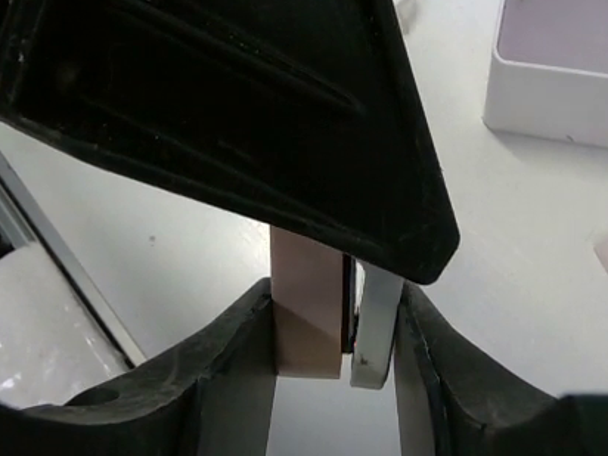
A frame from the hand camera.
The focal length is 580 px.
### If you measured from the camera, how much farther would the spot at pixel (136, 229) be than the spot at pixel (242, 338)? Round it.
~11 inches

### Need to know how much deeper the spot at pixel (21, 174) is than the spot at pixel (562, 176). Round it.
~3 inches

### Which of these two is further from the camera: the organiser at (567, 112), the spot at pixel (114, 155)?
The organiser at (567, 112)

